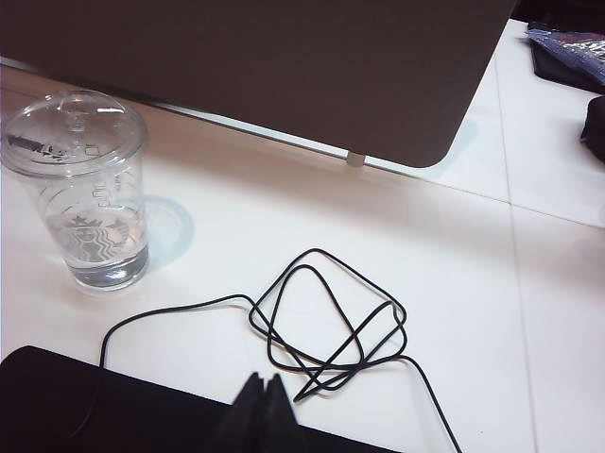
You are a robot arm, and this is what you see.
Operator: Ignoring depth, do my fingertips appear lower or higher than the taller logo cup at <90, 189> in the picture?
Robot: lower
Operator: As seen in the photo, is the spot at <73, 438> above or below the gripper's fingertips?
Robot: below
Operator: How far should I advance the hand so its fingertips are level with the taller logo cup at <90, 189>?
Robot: 193 millimetres
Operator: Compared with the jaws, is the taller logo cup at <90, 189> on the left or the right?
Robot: left
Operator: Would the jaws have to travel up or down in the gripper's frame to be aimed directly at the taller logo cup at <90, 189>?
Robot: down
